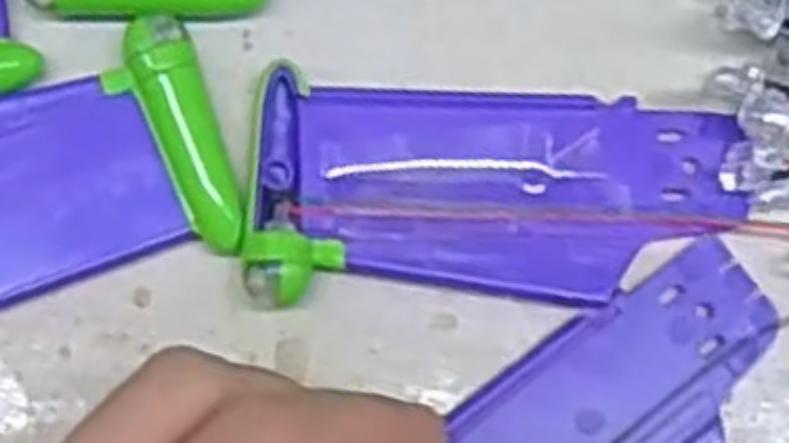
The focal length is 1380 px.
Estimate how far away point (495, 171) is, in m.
0.244
